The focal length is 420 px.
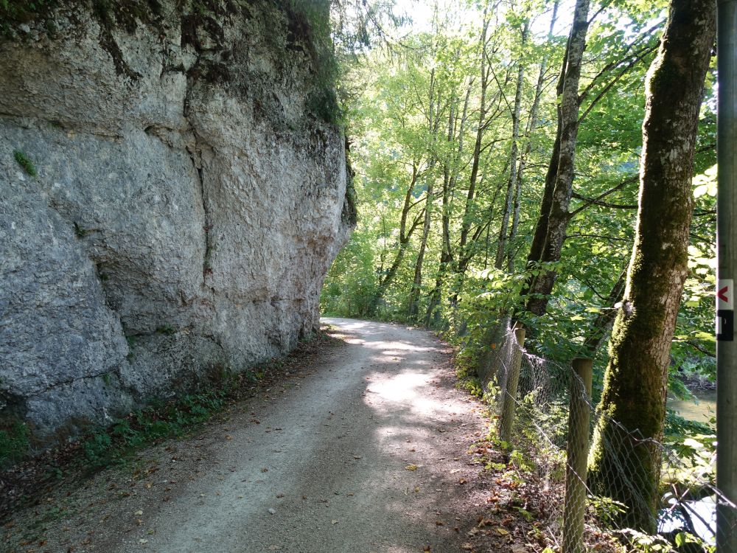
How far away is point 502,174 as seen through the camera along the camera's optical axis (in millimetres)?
18672

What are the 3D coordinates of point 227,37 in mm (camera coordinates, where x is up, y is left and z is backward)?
(4791, 2828, -8375)

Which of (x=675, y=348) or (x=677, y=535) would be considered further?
(x=675, y=348)

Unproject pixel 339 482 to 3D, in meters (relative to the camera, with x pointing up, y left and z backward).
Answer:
(-2.61, 0.37, -5.29)

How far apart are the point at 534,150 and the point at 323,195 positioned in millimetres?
9593

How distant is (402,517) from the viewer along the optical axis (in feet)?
14.8

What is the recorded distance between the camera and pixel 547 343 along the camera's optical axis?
7465 mm

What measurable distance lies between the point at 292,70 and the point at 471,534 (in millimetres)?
9979

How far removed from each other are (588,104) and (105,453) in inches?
517

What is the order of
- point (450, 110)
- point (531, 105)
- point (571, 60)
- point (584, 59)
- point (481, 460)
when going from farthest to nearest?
1. point (450, 110)
2. point (531, 105)
3. point (584, 59)
4. point (571, 60)
5. point (481, 460)

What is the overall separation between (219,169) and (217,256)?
1.79m

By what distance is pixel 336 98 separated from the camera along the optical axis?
11.5 m

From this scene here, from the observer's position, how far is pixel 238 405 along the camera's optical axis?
8.14 m

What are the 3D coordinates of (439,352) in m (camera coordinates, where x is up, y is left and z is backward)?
(-2.44, -2.29, -13.48)

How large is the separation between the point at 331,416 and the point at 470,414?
8.21 feet

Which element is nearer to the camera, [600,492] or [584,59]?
[600,492]

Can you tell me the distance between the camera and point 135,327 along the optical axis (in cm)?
723

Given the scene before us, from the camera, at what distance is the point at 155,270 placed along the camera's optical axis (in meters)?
7.38

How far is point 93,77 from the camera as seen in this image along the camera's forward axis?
246 inches

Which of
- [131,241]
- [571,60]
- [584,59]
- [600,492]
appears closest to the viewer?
[600,492]

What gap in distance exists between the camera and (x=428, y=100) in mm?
23953

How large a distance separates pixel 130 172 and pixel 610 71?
10278 mm
